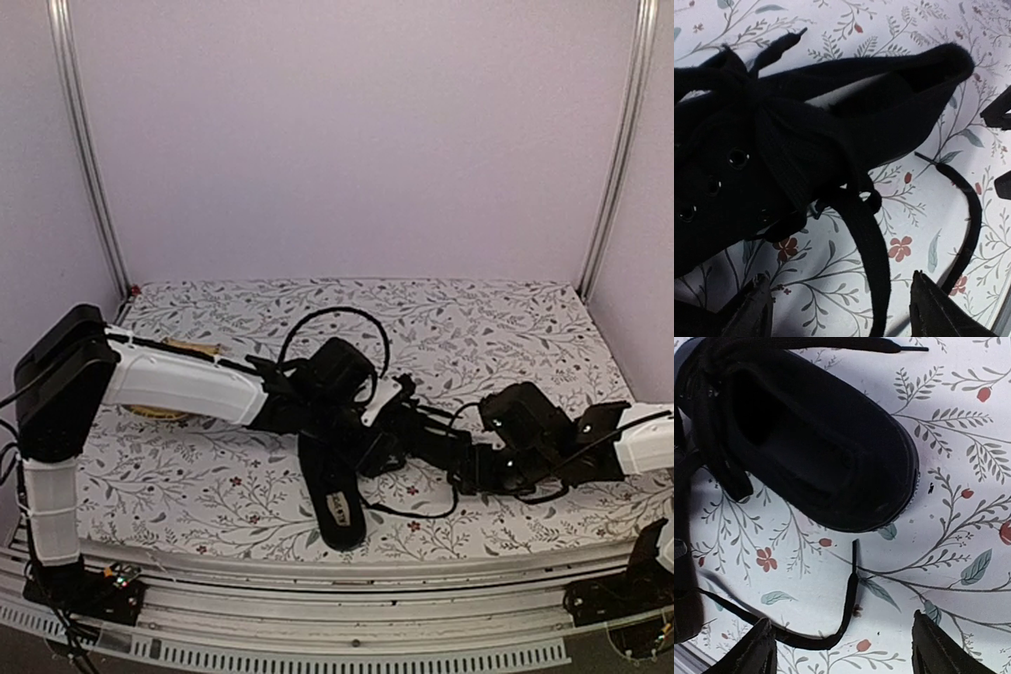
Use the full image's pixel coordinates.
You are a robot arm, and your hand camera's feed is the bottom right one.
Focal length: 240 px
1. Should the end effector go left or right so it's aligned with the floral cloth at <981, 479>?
Right, as far as I can tell.
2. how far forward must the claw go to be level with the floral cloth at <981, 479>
About 0.047 meters, forward only.
